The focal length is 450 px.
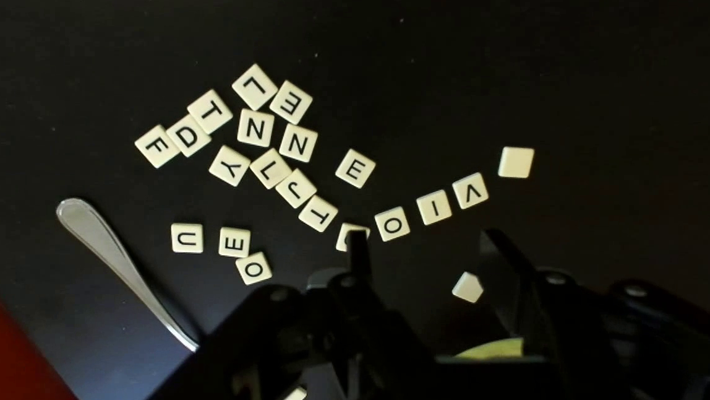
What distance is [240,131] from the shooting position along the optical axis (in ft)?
0.863

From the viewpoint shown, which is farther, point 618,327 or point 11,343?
point 11,343

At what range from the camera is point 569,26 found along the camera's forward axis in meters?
0.260

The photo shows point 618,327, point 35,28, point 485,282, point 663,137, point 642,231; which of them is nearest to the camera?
point 618,327

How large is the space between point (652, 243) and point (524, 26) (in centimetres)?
18.0

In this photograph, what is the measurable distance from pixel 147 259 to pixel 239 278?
0.059 m

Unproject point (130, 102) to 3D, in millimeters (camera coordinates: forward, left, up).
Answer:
(253, 126, 55)

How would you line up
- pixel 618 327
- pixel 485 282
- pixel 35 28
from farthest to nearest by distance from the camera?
pixel 35 28
pixel 485 282
pixel 618 327

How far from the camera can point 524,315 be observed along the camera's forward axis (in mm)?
137

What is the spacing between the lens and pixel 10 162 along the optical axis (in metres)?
0.260

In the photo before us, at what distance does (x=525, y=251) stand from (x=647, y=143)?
3.96 inches

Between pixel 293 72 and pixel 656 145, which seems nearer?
pixel 293 72

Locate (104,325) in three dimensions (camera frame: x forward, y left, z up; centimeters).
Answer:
(30.5, 17.1, -8.5)

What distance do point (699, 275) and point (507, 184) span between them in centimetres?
17.0

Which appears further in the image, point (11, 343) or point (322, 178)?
point (11, 343)

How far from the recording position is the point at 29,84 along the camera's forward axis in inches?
9.66

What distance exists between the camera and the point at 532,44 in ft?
0.856

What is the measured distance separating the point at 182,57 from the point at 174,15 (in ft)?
0.069

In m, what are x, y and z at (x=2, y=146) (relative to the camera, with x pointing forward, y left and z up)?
(0.256, 0.202, 0.031)

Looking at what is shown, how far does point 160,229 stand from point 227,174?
2.26 inches

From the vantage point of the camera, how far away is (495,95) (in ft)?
0.884

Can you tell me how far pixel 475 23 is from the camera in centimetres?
25.4

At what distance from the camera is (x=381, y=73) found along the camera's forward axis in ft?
0.850
